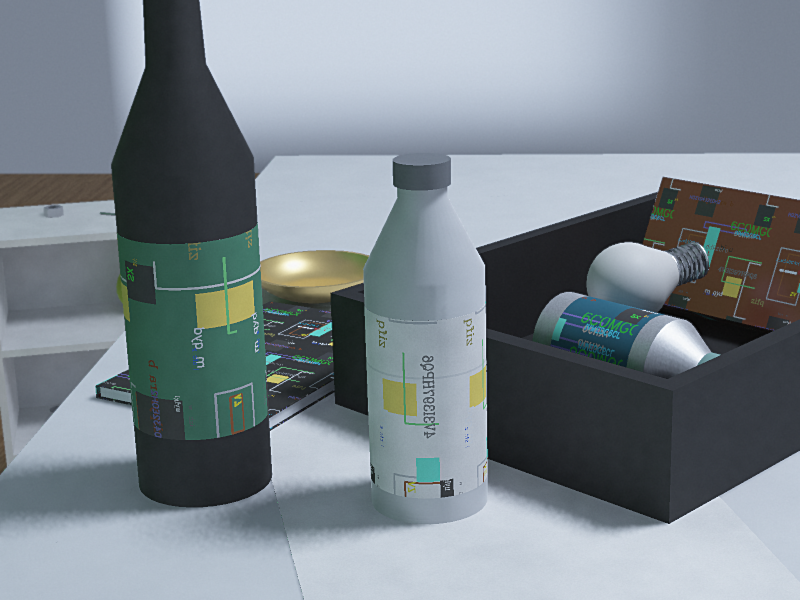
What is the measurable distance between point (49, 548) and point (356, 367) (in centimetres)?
23.9

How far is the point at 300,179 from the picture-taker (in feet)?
5.208

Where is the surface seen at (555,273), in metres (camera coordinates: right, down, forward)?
(0.112, -0.019, 1.084)

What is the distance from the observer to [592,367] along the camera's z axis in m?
0.803

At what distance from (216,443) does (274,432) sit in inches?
4.35

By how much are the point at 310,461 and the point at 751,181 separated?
0.790m

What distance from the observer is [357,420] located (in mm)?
939

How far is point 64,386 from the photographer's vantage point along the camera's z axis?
2449 millimetres

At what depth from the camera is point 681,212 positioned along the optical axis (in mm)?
1092

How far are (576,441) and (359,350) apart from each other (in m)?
0.173

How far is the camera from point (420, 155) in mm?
778

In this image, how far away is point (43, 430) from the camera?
3.083 feet

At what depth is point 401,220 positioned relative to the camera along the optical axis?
0.766 m

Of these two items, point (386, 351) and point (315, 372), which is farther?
point (315, 372)

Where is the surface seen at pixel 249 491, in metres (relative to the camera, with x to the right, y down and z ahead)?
(-0.084, 0.106, 0.835)

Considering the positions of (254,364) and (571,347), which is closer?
(254,364)

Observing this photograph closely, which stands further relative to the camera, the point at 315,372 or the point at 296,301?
the point at 296,301
